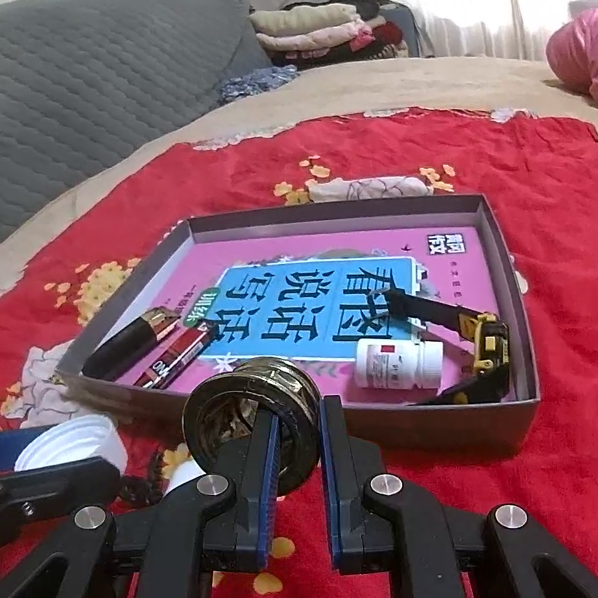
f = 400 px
Q: I want to know how far the grey padded headboard at (67, 78) is from the camera.
A. 486 mm
B. 307 mm
C. 768 mm
A: C. 768 mm
Q: Grasp planning: width of the white bottle at (394, 366)?
A. 7 mm
B. 48 mm
C. 14 mm
D. 25 mm
A: D. 25 mm
Q: length the white bottle at (394, 366) please
A. 19 mm
B. 68 mm
C. 45 mm
D. 30 mm
A: C. 45 mm
Q: From this vantage point, how far off is the white bottle at (394, 366)?
A. 200 mm
B. 110 mm
A: A. 200 mm
